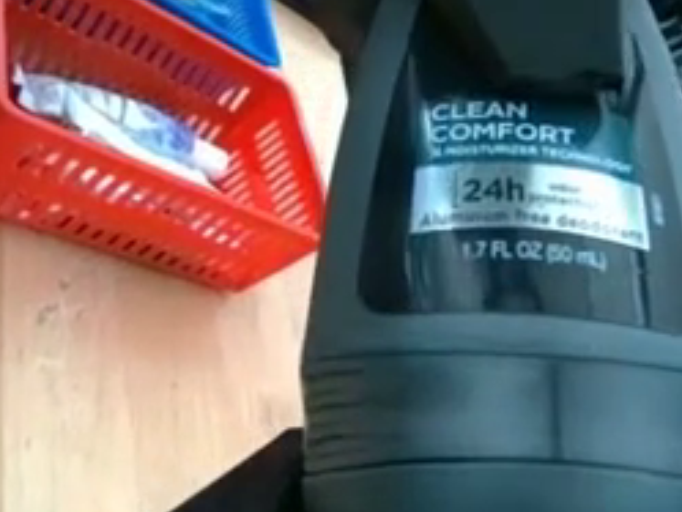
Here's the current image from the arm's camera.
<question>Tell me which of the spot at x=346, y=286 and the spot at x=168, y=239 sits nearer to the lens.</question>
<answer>Looks like the spot at x=346, y=286.</answer>
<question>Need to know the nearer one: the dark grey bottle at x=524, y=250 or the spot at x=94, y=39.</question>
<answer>The dark grey bottle at x=524, y=250 is closer to the camera.</answer>
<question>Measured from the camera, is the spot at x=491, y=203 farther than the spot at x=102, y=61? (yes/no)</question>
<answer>no</answer>
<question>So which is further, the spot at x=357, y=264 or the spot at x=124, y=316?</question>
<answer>That would be the spot at x=124, y=316.</answer>
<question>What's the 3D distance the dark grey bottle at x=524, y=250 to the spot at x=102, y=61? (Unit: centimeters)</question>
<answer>approx 36 centimeters</answer>
